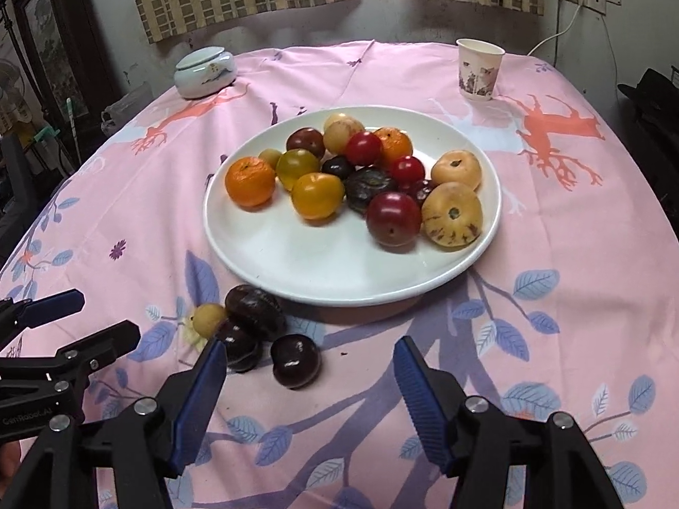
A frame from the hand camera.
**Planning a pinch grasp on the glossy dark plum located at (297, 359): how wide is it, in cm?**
Best guess: 2.8 cm.

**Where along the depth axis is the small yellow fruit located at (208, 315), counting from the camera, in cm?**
I'd estimate 20.8 cm.

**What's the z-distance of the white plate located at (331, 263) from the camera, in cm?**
The depth is 23.6 cm.

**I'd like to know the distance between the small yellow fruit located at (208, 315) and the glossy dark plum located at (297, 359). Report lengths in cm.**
Straight line: 7.2 cm.

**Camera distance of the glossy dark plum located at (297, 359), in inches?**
7.0 in.

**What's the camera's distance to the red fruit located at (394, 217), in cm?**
Roughly 21.3 cm.

